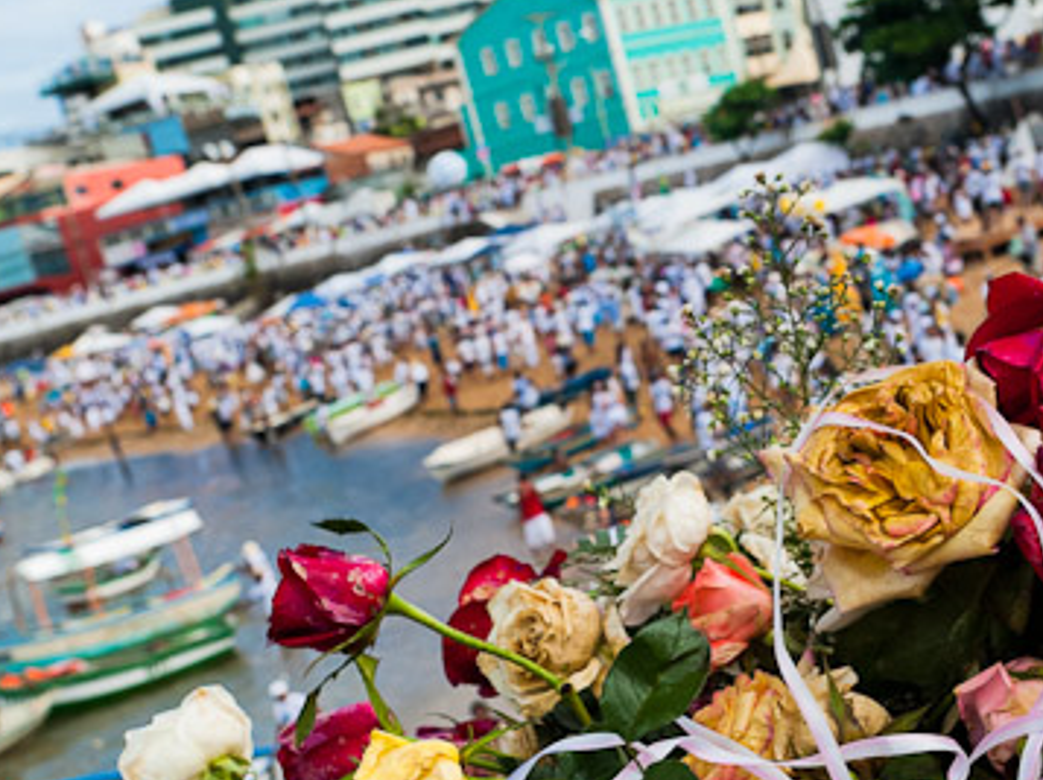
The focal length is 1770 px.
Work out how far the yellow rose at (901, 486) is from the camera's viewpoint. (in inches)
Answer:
20.8 inches
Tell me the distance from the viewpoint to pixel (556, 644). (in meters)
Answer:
0.589 meters
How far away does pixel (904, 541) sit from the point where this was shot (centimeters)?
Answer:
52.2 centimeters
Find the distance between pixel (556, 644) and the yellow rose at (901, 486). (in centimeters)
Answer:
13.6 centimeters
